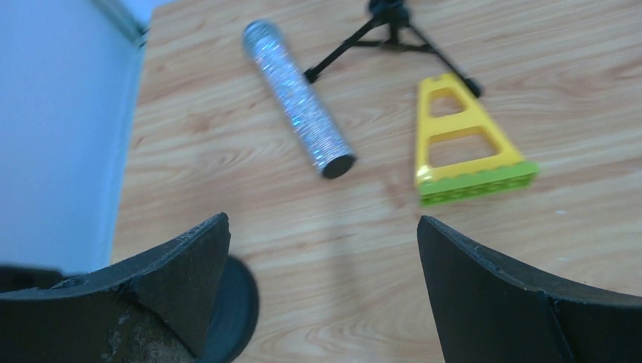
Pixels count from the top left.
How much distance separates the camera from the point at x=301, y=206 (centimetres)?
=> The depth is 33.4 centimetres.
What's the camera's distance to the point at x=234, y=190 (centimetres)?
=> Roughly 36.2 centimetres from the viewpoint.
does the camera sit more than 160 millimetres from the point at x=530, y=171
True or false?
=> True.
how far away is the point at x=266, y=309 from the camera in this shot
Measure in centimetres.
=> That's 30.0 centimetres.
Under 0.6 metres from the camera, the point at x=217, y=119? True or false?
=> True.
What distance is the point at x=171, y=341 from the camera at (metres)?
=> 0.093 metres, roughly.
